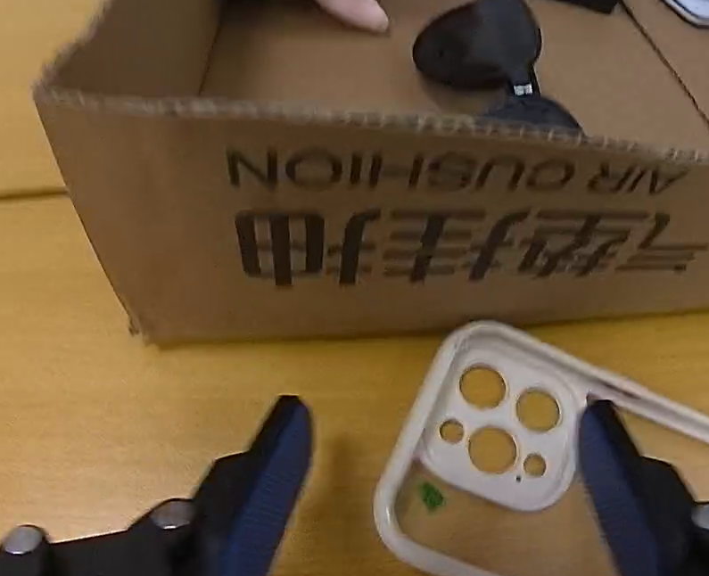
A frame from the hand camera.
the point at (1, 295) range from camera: 15.4 cm
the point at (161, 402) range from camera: 14.1 cm
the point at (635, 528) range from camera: 7.5 cm
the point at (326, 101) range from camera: 20.9 cm
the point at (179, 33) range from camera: 16.5 cm
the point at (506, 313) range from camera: 15.1 cm
